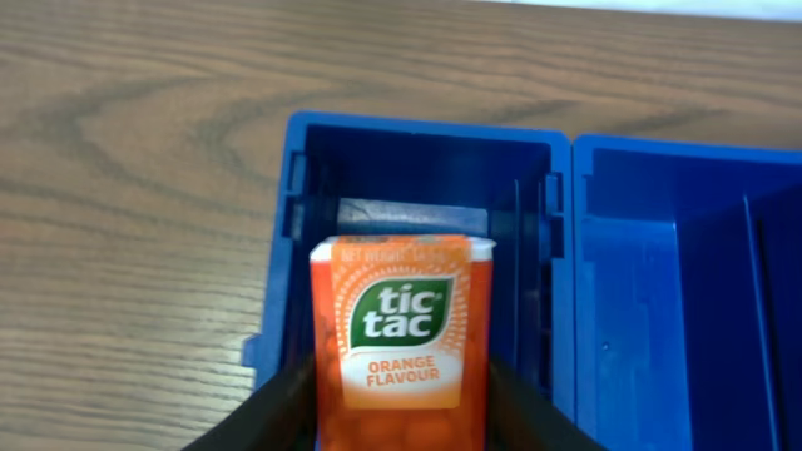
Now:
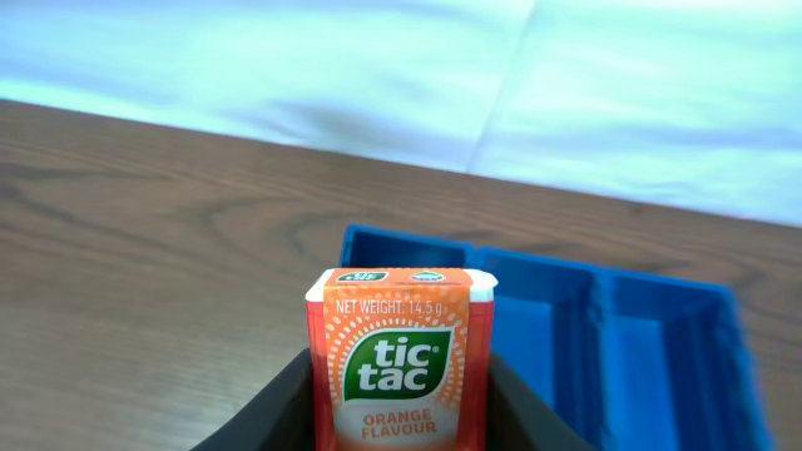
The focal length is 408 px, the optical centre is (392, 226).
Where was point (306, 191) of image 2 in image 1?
[237, 61]
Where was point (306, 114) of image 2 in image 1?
out of view
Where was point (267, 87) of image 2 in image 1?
out of view
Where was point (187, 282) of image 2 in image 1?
[54, 241]
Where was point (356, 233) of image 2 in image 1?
[311, 129]
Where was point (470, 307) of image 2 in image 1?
moved
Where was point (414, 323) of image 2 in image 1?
moved
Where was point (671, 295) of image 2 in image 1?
out of view
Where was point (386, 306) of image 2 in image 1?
moved
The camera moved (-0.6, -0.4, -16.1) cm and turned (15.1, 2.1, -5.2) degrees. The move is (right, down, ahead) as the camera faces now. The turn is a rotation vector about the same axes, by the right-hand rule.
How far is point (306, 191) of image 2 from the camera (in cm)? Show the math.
Match in image 1: (237, 61)
Lens distortion: small
With the camera's turn undone = (237, 61) rotated by (-15.1, -2.1, 5.2) degrees = (241, 162)
Disparity in x = 241 − 306 = -65 px
Pixels from centre = 241 − 392 = -151 px
Depth = (focal length × move right − pixels from centre × move ahead) / disparity = (408 × (-0.6) − (-151) × (-16.1)) / (-65) = (-244.8 − 2431.1) / (-65) = -2675.9 / (-65) = 41.2 cm
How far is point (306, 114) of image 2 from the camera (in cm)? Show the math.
Match in image 1: out of view, so can't triangulate
Depth by eye ≈ 38.4 cm
